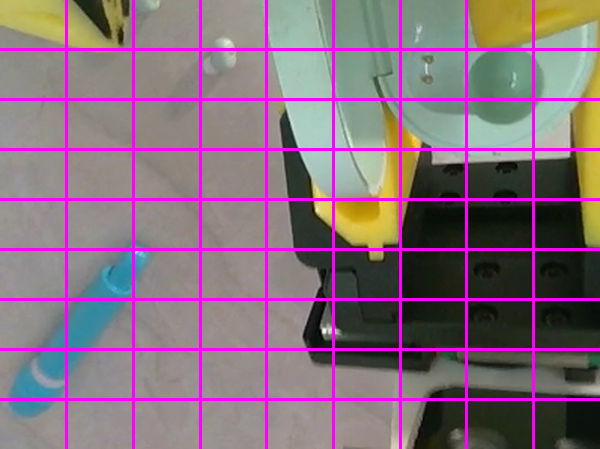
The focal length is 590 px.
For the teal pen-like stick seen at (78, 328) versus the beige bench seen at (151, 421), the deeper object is the beige bench.
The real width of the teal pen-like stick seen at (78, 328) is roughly 3.4 cm.
